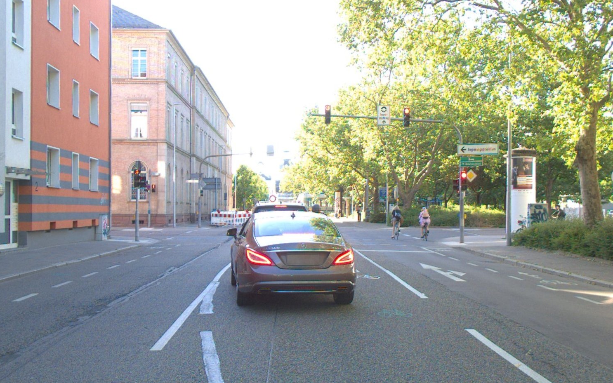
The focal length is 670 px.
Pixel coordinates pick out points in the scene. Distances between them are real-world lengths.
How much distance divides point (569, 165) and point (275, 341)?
2026 centimetres

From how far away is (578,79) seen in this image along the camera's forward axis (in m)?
19.3

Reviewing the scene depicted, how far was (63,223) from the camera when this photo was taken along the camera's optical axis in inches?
973

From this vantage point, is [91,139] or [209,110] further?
[209,110]

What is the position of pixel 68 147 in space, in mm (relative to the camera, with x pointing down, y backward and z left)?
(-1581, -25268, 9049)

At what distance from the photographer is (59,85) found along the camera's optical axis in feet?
80.4

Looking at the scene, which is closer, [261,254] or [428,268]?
[261,254]

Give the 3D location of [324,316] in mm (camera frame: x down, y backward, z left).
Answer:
(1690, -9372, -256)

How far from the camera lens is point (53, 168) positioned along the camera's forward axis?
2442 centimetres

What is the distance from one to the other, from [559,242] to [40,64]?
1820 centimetres

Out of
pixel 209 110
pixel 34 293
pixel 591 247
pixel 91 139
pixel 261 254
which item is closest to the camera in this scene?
pixel 261 254

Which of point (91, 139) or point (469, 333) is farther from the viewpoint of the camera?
point (91, 139)

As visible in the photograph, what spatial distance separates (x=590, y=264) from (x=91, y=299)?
43.5 feet

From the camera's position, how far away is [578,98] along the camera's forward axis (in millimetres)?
19132

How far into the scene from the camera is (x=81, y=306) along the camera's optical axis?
418 inches

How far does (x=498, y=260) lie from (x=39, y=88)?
16.1 metres

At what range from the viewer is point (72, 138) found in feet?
84.7

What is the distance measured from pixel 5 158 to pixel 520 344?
16.7 meters

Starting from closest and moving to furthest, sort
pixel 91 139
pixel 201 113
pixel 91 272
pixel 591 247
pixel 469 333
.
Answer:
pixel 469 333
pixel 91 272
pixel 591 247
pixel 91 139
pixel 201 113

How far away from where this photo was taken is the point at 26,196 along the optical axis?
21.9 m

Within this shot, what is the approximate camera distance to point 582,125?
63.3 feet

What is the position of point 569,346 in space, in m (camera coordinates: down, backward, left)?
(1.69, -7.60, -3.01)

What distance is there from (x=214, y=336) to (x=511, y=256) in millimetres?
15845
